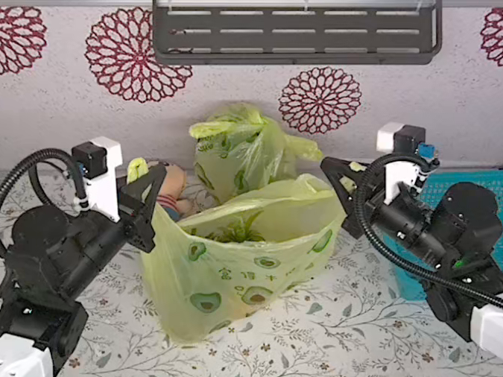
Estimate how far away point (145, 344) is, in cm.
97.8
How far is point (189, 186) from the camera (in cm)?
121.4
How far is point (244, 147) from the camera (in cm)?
96.6
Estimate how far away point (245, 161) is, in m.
0.967
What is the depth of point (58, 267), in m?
0.574
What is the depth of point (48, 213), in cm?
56.6
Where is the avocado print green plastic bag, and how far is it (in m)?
(241, 150), 0.968 m
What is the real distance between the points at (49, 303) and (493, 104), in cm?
98.7
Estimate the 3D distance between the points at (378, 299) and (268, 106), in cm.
45.2
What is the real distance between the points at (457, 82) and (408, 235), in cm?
59.5
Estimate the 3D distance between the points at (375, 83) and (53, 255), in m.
0.798
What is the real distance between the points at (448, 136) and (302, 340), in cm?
58.7
